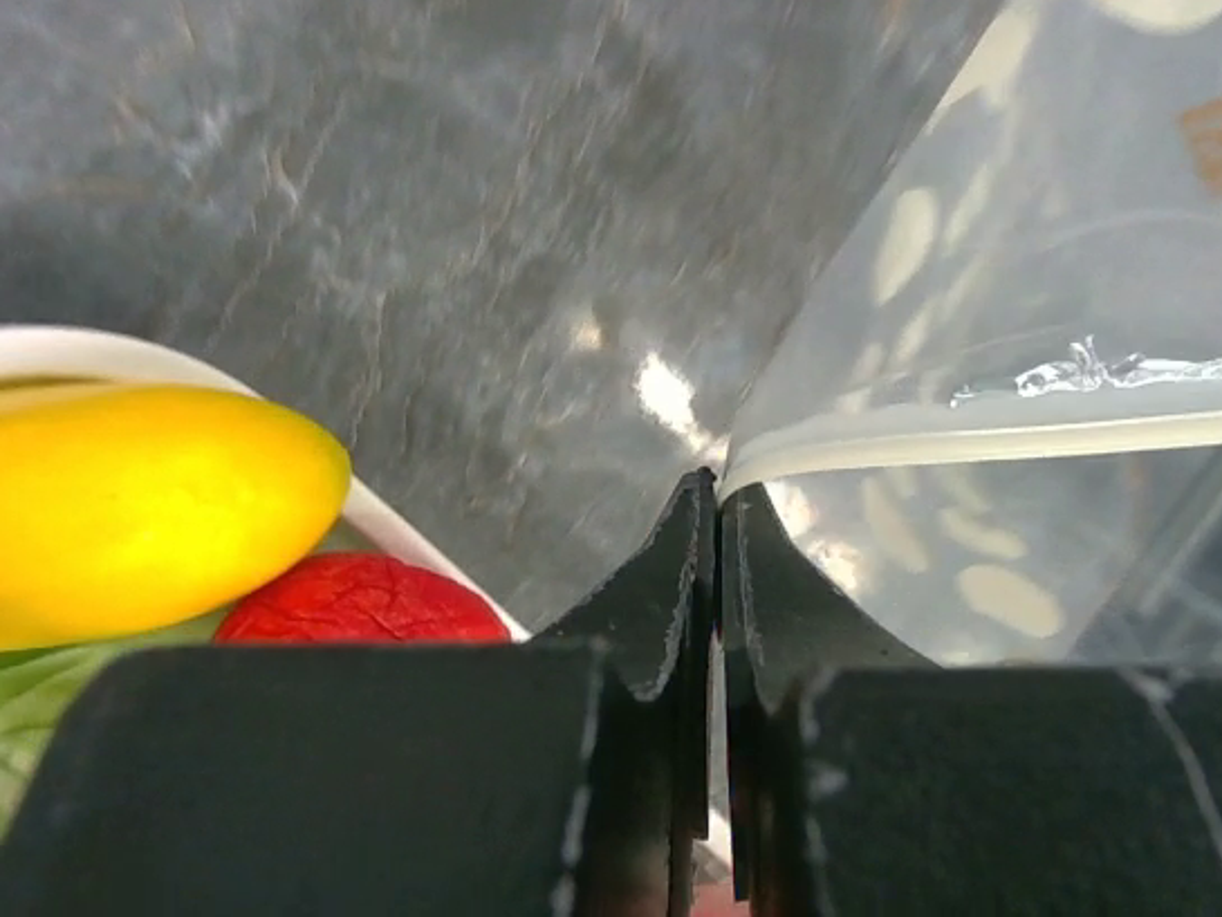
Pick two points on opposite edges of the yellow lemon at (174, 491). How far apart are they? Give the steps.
Actual size ≈ 4.9 cm
Endpoints: (174, 386), (174, 622)
Apparent size = 622 - 386 = 236 px
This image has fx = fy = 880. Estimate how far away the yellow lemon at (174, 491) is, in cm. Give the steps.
Depth = focal length * actual size / apparent size = 880 * 4.9 / 236 = 18.3 cm
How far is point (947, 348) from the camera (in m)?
0.388
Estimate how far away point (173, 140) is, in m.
0.282
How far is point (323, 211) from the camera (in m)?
0.298
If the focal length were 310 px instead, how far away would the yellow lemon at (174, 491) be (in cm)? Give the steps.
Depth = focal length * actual size / apparent size = 310 * 4.9 / 236 = 6.4 cm
